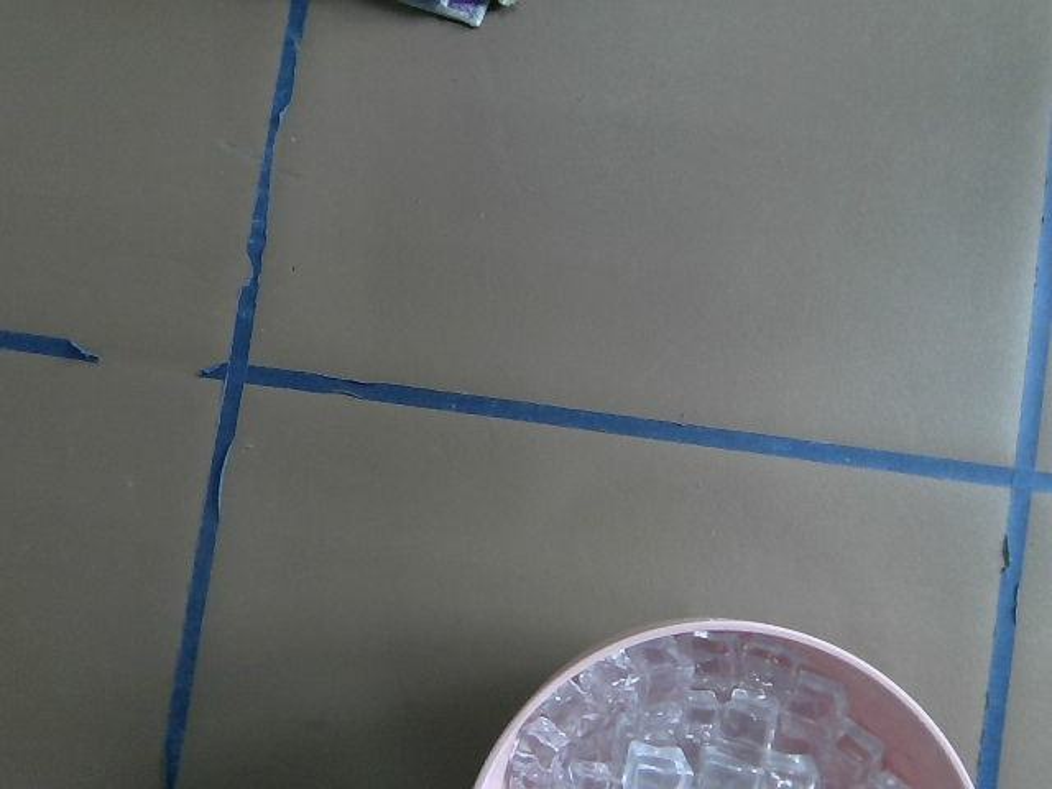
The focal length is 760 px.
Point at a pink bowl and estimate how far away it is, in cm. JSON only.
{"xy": [922, 756], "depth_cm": 30.1}
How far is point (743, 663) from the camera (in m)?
0.335
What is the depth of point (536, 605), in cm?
38.6
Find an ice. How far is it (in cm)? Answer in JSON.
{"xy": [651, 765], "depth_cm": 32.2}
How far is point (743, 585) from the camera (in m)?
0.383
